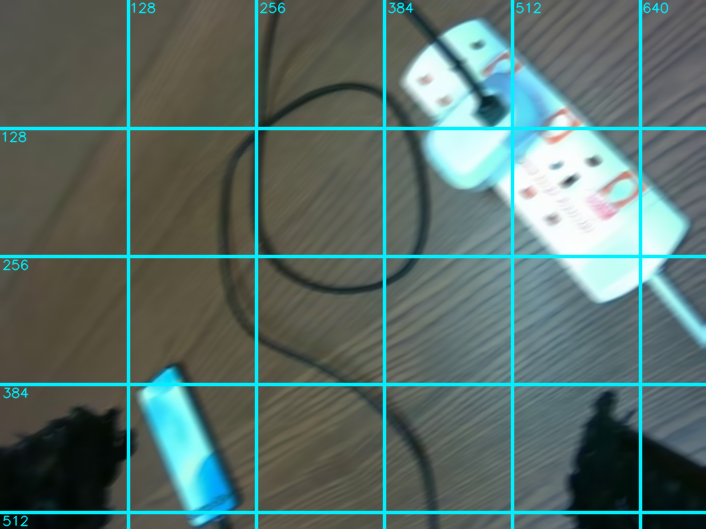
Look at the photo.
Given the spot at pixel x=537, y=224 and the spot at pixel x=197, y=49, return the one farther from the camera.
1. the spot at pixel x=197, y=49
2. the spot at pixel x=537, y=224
1. the spot at pixel x=197, y=49
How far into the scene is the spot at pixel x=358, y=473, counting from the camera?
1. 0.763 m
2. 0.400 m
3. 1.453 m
2. 0.400 m
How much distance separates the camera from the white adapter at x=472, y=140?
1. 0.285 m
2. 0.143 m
1. 0.285 m
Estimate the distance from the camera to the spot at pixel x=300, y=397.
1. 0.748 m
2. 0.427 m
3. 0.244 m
2. 0.427 m
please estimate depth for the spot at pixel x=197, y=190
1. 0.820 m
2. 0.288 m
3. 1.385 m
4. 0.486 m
4. 0.486 m
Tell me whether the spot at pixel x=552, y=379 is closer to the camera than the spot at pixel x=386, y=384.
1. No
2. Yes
2. Yes
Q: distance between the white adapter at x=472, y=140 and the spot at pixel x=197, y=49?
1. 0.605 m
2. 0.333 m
2. 0.333 m
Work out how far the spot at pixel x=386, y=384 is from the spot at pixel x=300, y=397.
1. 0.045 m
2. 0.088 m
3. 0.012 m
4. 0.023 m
2. 0.088 m
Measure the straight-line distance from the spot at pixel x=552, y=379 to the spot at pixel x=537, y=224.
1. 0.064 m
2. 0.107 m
2. 0.107 m
